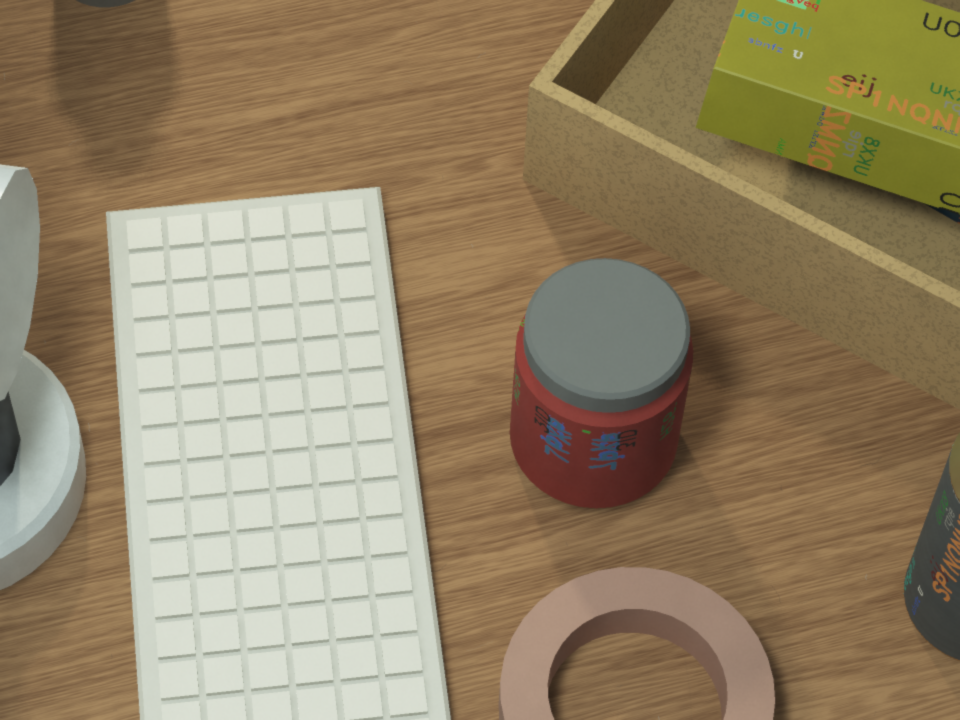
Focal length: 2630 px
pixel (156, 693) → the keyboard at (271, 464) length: 119 mm.
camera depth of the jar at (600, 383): 1097 mm.
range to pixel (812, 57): 1191 mm.
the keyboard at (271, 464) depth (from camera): 1171 mm.
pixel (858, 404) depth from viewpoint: 1210 mm.
